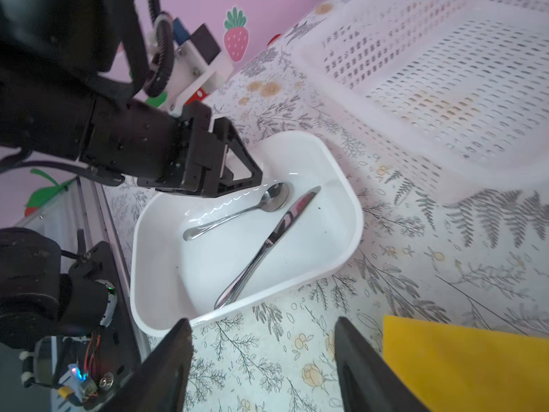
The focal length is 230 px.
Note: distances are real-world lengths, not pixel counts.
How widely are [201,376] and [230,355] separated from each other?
0.037m

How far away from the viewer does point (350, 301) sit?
238 millimetres

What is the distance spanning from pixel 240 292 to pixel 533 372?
0.249 meters

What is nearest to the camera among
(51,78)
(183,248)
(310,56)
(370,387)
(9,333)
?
(370,387)

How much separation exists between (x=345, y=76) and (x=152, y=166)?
0.288 meters

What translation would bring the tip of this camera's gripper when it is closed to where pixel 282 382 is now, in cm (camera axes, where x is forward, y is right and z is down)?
(12.8, 1.3, 10.8)

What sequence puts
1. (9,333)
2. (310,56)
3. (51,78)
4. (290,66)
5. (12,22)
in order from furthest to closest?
(290,66)
(310,56)
(9,333)
(51,78)
(12,22)

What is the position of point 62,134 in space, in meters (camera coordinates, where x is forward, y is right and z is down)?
(0.132, -0.128, -0.040)

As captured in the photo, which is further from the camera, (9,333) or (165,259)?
(165,259)

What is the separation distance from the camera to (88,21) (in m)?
0.110

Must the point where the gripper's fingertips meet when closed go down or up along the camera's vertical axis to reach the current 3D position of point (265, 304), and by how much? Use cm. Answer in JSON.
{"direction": "down", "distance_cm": 5.3}

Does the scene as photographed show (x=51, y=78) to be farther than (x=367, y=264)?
No

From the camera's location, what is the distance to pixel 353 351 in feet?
0.254

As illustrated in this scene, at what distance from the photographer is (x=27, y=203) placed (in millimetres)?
449

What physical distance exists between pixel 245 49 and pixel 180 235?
1.463ft

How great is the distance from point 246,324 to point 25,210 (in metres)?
0.538

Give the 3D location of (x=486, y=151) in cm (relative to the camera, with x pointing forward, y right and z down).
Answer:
(26.7, 23.3, -5.7)

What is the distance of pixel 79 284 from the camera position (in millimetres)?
266

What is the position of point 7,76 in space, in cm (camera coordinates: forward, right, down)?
(11.1, -13.8, -6.3)

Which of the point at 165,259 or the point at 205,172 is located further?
the point at 165,259

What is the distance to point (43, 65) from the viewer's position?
12.3cm

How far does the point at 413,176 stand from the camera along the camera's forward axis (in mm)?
254

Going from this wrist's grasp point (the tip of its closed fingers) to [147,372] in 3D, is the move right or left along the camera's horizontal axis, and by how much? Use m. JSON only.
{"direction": "left", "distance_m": 0.031}

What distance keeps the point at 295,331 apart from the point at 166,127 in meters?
0.216

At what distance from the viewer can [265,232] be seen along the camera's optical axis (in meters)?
0.297

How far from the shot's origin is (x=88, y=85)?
0.138 metres

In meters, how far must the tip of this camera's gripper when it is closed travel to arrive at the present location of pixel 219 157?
0.132
